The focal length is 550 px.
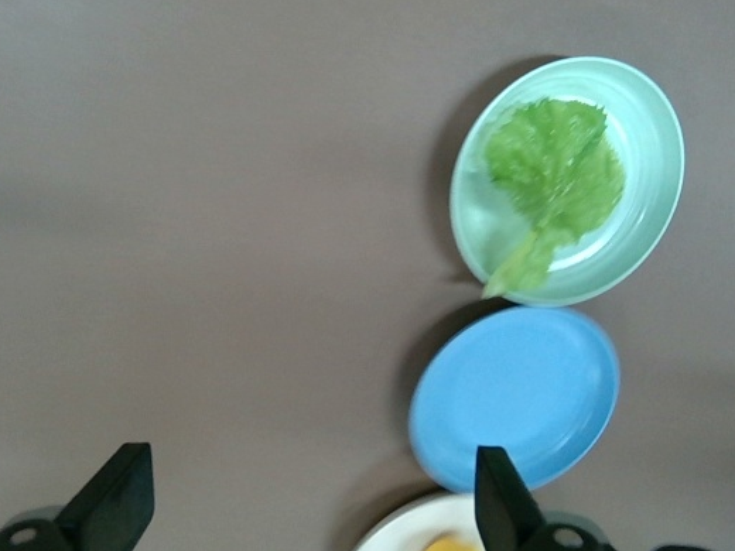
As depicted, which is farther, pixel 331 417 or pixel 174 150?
pixel 331 417

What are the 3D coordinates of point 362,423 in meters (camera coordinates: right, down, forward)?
(-0.005, 0.136, 0.506)

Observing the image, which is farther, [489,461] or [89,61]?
[89,61]

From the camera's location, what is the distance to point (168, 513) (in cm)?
49.8

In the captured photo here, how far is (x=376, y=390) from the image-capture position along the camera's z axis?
0.498 metres

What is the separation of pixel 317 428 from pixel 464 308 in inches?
6.76

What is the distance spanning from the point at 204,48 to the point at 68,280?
0.662 feet

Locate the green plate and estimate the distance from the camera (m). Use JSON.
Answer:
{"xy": [652, 137], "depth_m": 0.450}

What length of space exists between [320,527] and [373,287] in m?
0.254

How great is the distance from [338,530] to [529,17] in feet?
1.610

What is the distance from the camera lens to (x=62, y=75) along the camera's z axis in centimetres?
36.4

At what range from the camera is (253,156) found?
0.408 m

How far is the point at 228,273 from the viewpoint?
434 millimetres

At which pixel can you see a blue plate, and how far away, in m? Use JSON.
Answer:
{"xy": [520, 396], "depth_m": 0.520}

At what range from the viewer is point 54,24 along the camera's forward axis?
353 millimetres

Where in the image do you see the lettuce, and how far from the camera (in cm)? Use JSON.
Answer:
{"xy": [553, 178], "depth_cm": 44.2}

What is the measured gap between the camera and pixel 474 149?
42.6 cm

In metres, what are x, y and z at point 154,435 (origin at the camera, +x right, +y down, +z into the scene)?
(-0.185, 0.139, 0.469)

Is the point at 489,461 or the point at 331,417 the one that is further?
the point at 331,417

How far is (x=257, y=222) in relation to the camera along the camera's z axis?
425mm
